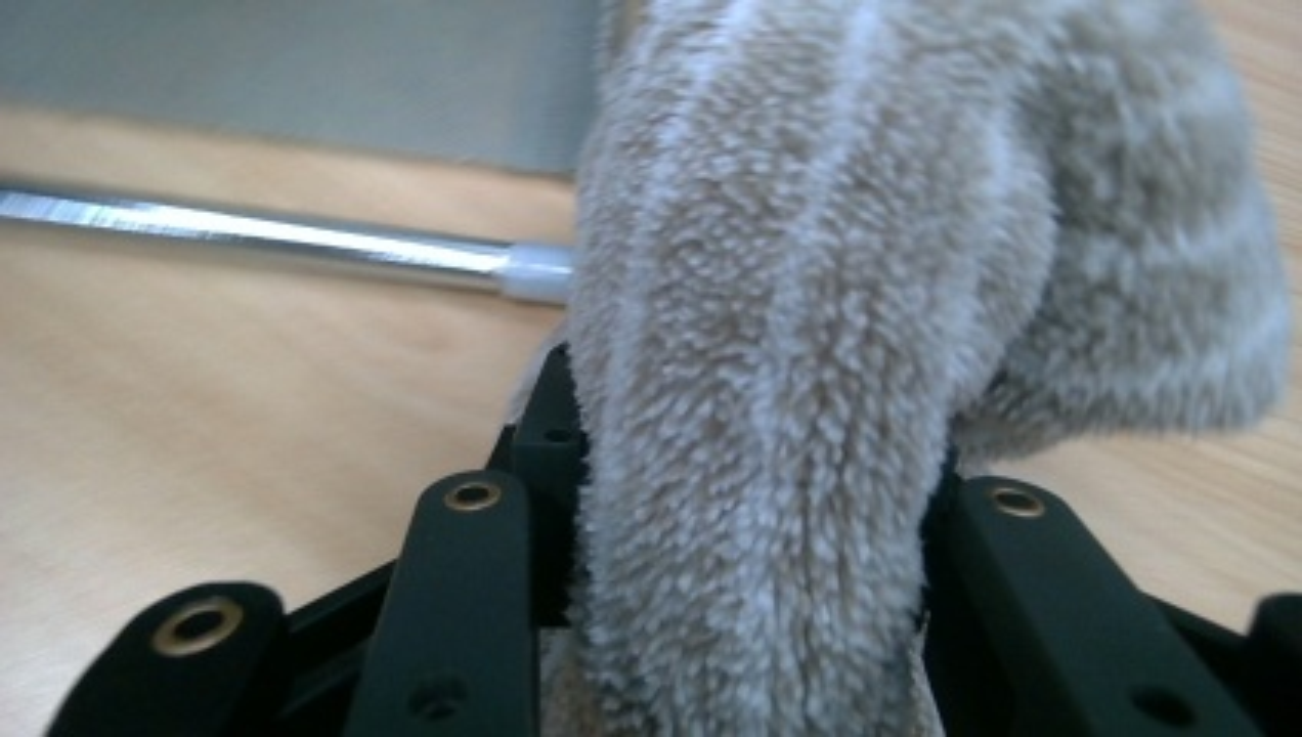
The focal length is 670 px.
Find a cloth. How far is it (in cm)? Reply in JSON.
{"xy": [815, 308], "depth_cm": 6.7}
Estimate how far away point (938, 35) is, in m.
0.071
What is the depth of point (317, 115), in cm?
15.6
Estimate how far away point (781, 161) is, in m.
0.069
